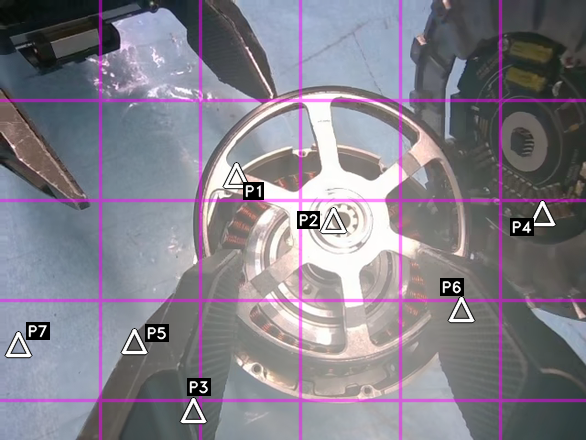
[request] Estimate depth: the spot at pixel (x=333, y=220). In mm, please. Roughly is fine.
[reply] Around 109 millimeters.
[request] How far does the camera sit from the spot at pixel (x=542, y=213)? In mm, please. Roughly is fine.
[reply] Around 101 millimeters.
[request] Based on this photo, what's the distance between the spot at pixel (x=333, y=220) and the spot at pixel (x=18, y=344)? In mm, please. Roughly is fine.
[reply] Around 130 millimeters.
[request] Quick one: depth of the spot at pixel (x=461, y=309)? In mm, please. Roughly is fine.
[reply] Around 79 millimeters.
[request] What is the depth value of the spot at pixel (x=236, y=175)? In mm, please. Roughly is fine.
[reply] Around 112 millimeters.
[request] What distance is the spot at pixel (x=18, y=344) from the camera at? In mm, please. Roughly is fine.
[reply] Around 138 millimeters.
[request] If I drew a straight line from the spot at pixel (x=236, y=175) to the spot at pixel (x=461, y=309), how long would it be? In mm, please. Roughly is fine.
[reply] Around 71 millimeters.
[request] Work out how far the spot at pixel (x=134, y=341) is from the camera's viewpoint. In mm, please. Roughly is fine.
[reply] Around 64 millimeters.
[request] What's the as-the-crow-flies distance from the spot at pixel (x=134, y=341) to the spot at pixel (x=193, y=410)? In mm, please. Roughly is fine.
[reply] Around 16 millimeters.
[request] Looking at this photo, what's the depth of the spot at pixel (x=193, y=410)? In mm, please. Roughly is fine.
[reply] Around 64 millimeters.
